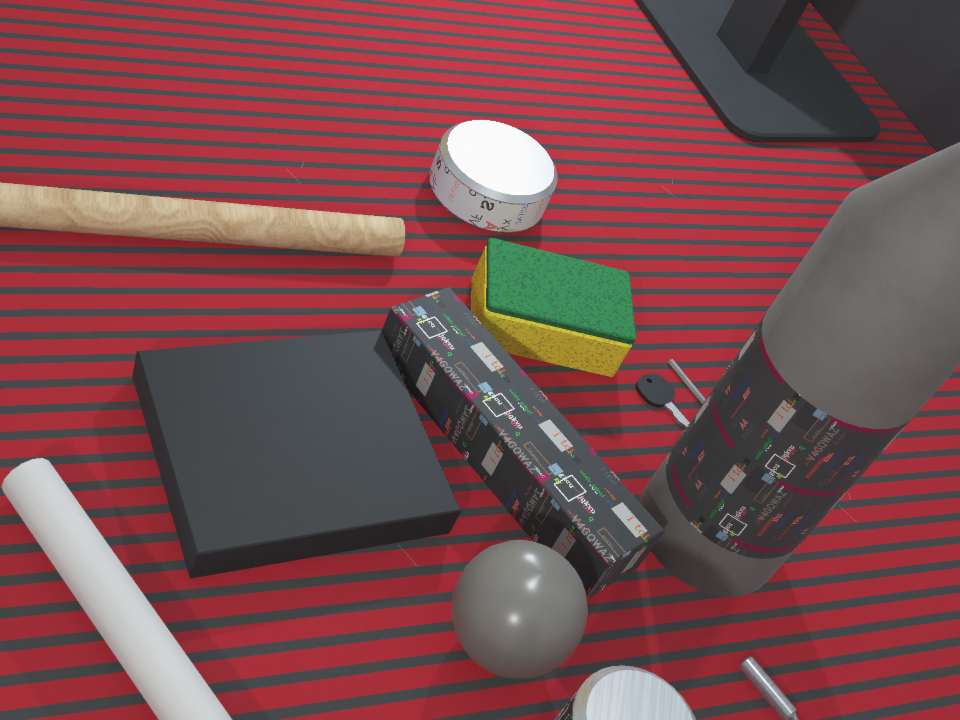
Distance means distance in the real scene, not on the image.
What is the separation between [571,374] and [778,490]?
0.186 m

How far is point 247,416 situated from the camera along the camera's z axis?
0.651 m

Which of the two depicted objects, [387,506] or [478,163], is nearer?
[387,506]

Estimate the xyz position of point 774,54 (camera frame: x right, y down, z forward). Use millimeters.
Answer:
(256, -266, 1084)

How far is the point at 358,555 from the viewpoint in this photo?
0.643 meters

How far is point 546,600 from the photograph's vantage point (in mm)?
582

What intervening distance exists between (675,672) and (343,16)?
0.572m

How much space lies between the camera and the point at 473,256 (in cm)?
82.8

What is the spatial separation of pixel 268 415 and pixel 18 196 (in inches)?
7.74

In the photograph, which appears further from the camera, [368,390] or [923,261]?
[368,390]

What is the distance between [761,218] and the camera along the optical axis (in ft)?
3.165

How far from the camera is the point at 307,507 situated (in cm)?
62.5

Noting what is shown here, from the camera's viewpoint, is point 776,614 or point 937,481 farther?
point 937,481

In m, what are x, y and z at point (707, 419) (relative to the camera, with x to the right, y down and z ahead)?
(0.120, 0.031, 0.656)

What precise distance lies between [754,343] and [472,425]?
16.4 centimetres

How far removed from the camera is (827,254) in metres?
0.568

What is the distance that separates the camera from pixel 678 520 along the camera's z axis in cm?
68.2
